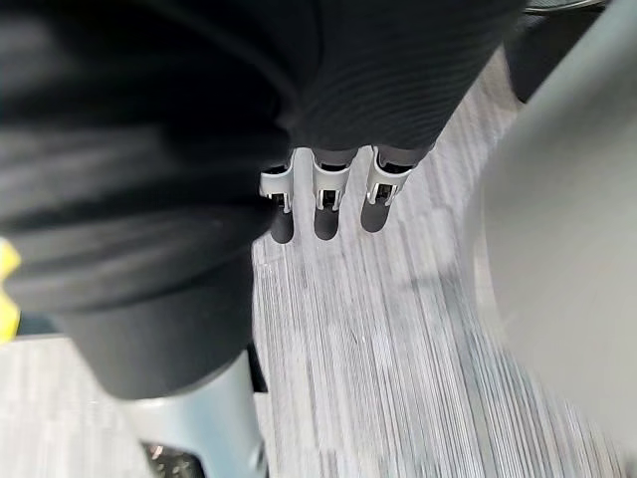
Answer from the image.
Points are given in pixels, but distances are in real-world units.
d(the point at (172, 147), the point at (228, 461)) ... 6 centimetres.
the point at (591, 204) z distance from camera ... 12 centimetres.
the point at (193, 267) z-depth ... 5 centimetres.
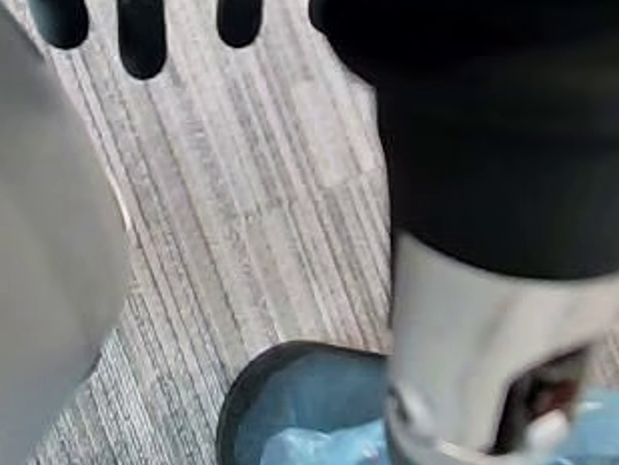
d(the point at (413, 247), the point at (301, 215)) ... 50 centimetres.
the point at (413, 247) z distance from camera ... 6 centimetres.
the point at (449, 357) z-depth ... 6 centimetres.
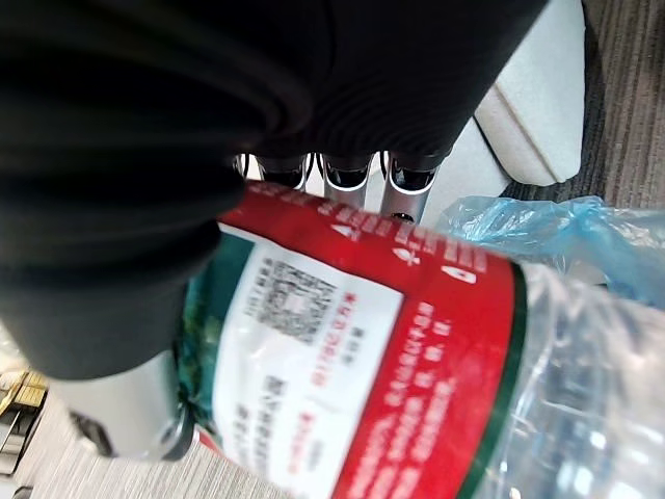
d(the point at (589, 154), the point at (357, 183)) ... 45 centimetres.
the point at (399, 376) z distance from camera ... 7 centimetres.
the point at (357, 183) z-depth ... 13 centimetres.
